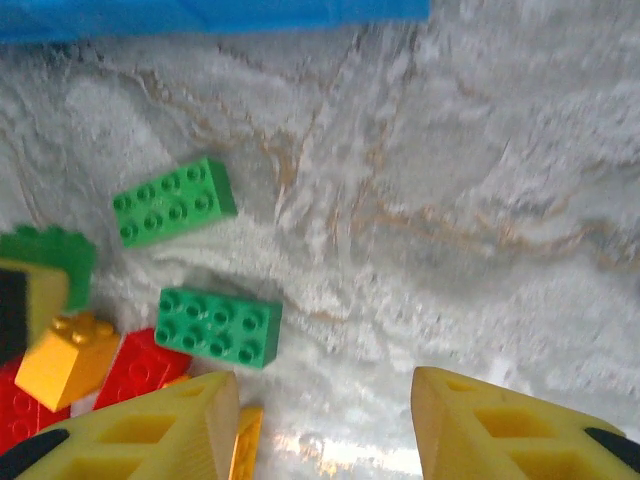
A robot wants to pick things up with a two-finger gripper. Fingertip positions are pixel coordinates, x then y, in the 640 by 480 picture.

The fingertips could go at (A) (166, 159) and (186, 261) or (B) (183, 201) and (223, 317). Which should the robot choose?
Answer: A

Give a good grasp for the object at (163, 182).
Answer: [[167, 163], [193, 254]]

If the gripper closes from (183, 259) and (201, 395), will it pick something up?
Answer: Yes

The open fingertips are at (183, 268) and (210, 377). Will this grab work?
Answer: Yes

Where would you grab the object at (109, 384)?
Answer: [[177, 266], [204, 388]]

